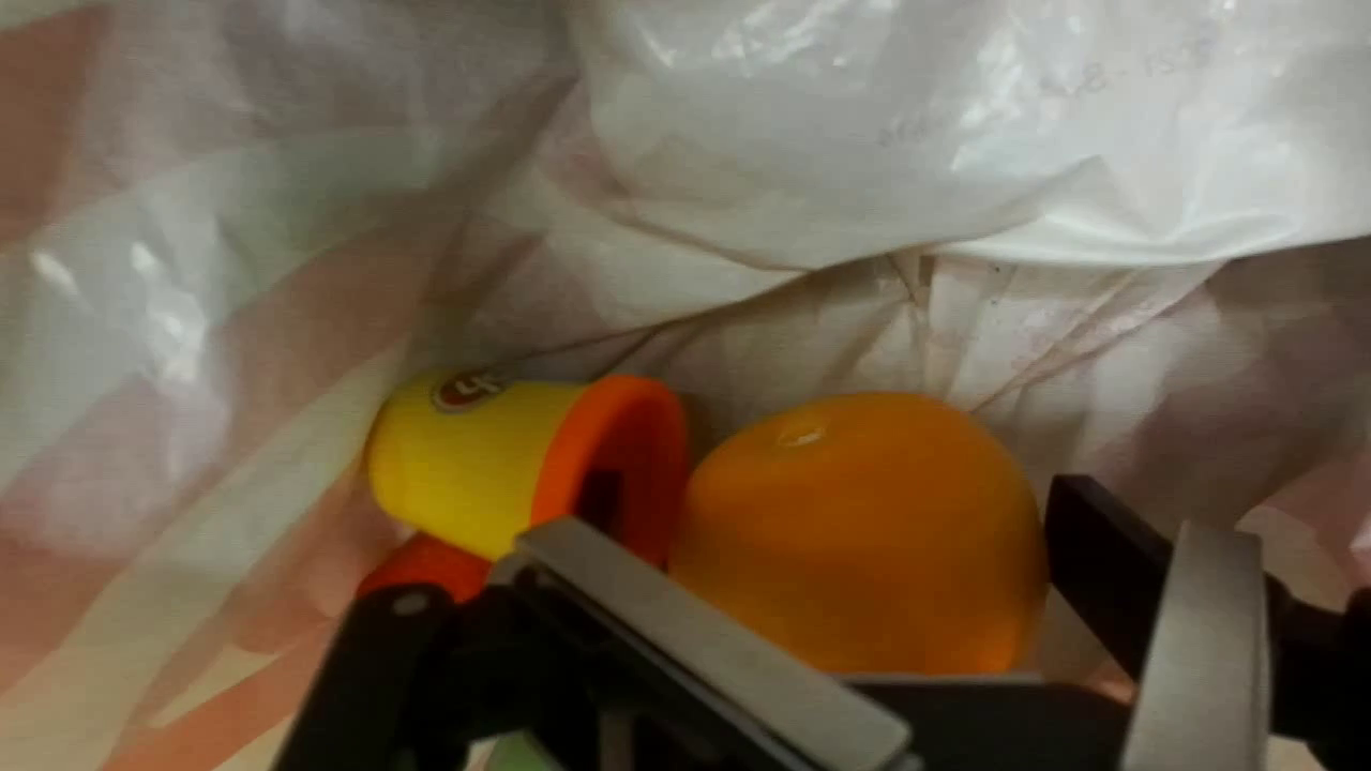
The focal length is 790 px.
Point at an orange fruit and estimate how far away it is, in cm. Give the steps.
Location: (859, 539)
Endpoints: (681, 530), (1042, 535)
Size in the image = √((1042 - 681)² + (535 - 530)²) = 361 px
True size ≈ 7.0 cm
Distance = focal length · true size / size in the image = 790 · 7.0 / 361 = 15.3 cm
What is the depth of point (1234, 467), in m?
0.20
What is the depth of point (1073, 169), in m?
0.16
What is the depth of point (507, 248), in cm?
18.1
